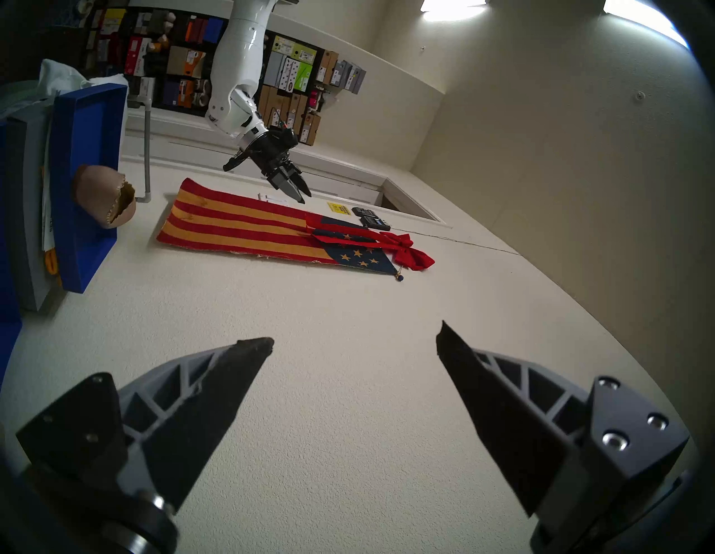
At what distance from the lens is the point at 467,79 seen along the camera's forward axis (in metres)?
2.188

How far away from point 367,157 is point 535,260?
5.557 ft

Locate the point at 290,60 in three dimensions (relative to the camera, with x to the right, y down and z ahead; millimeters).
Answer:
(-447, -1495, 1752)

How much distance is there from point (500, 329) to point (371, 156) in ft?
6.946

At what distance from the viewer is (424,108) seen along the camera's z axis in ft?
7.960

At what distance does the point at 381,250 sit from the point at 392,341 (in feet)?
1.517

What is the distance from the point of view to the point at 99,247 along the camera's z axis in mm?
444

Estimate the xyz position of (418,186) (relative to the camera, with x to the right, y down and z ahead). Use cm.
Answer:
(58.8, -76.7, 243.3)

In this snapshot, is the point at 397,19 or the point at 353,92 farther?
the point at 397,19

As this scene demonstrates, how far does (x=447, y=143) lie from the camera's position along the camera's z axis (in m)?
2.456

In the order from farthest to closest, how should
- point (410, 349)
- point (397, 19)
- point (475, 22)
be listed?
point (397, 19) > point (475, 22) > point (410, 349)

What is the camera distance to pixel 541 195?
1.726 meters

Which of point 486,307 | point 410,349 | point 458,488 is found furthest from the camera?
point 486,307

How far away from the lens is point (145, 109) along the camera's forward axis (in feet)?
1.766

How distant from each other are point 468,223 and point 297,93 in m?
1.603

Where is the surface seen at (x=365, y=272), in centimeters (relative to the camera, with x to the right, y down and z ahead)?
(3.8, 0.6, 88.5)

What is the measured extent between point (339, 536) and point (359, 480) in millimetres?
88

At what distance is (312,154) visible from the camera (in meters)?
1.909

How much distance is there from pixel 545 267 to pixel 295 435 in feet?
6.274

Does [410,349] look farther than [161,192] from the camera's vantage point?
No

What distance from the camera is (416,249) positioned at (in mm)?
1095

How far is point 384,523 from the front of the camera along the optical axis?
33.4 centimetres

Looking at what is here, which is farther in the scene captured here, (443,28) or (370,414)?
(443,28)
